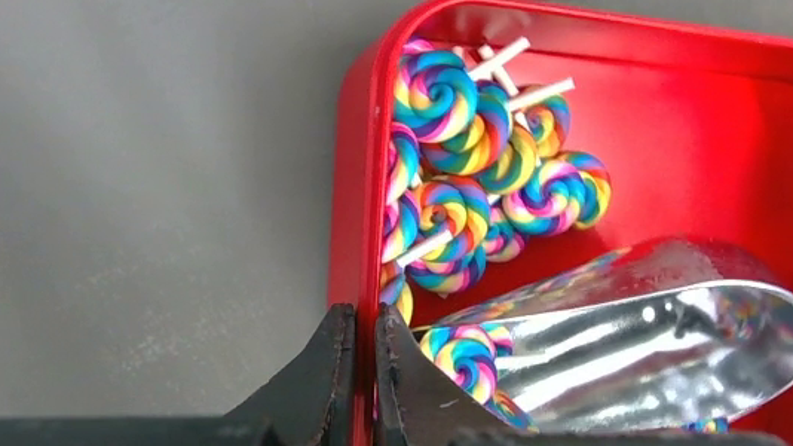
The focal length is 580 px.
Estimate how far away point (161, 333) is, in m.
0.193
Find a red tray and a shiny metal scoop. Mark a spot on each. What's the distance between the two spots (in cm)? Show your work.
Red tray: pixel (706, 121), depth ≈ 20.6 cm
Shiny metal scoop: pixel (670, 332), depth ≈ 17.2 cm
Offset across the image ≈ 7.7 cm
Depth offset = 20.6 - 17.2 = 3.4 cm
Straight-line distance = √(offset across the image² + depth offset²) = √(7.7² + 3.4²) = 8.4 cm
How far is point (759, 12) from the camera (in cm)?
20.6
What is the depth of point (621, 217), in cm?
20.8
